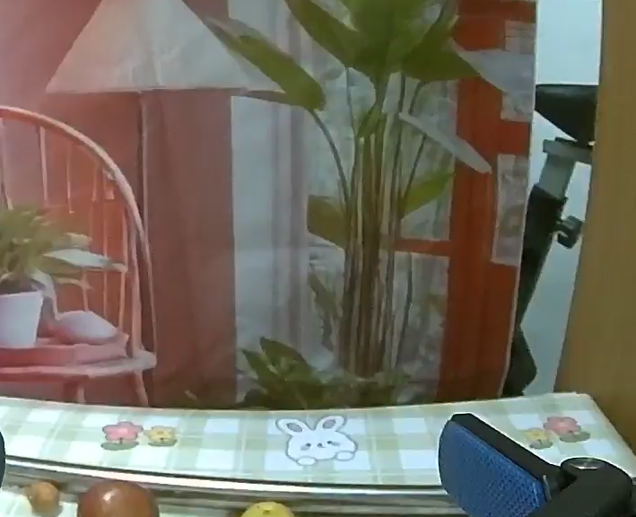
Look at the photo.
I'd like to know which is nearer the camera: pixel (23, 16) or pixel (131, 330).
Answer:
pixel (23, 16)
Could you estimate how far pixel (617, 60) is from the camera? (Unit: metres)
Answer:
0.625
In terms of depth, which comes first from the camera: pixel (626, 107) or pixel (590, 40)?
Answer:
pixel (626, 107)
